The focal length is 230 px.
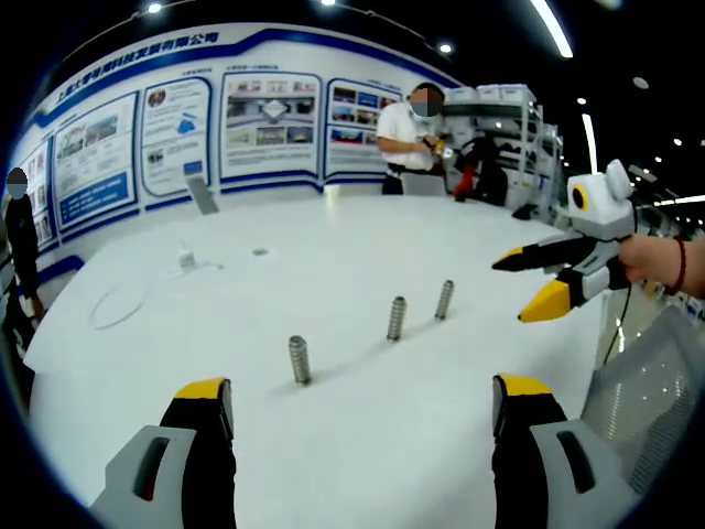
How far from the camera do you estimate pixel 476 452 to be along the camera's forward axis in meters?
0.134

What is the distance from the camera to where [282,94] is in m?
1.617

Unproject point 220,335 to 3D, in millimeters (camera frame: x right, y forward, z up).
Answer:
(-175, 252, -83)

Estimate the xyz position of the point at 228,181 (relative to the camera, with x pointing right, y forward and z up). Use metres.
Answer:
(-1.164, 1.755, 0.798)

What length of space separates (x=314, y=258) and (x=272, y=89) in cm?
205.7

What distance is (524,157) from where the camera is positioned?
1.487 meters

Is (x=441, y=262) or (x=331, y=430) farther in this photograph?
(x=441, y=262)

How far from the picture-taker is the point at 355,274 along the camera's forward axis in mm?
418

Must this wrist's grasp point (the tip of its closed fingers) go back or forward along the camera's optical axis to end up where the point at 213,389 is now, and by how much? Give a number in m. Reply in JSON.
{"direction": "back", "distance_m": 0.037}

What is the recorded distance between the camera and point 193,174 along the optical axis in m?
1.536

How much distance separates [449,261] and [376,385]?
367 mm

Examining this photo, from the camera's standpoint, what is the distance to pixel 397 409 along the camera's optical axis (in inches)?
7.26

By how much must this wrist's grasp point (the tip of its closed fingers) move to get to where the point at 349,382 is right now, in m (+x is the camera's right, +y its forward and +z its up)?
(-0.012, 0.096, -0.052)

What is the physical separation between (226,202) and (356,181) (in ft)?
4.567

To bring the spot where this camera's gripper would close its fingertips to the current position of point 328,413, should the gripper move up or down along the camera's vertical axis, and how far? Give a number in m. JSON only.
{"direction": "down", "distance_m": 0.068}

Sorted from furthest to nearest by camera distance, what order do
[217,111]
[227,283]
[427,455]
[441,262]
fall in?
1. [217,111]
2. [441,262]
3. [227,283]
4. [427,455]

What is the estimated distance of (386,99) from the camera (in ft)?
7.085

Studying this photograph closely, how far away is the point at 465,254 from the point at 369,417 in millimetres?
480

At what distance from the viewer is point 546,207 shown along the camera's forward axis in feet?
7.762

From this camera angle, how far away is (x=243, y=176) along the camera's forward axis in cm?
181.5

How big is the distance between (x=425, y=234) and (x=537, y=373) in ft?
1.713

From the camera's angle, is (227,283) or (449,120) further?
(449,120)

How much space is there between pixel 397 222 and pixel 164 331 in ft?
2.361

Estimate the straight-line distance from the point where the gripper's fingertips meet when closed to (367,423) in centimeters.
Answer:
9.2

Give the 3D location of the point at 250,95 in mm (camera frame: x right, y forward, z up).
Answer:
(-954, 1471, 1548)

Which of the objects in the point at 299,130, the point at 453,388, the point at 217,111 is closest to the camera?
the point at 453,388

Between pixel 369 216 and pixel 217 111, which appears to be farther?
pixel 217 111
